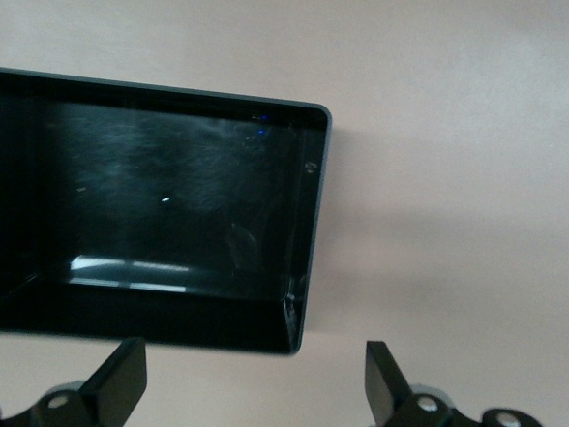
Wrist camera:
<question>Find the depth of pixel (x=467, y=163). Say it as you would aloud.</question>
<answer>Forty-three centimetres</answer>
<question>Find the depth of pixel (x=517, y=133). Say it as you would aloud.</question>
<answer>Forty-two centimetres</answer>
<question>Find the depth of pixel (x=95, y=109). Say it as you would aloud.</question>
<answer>Forty centimetres</answer>
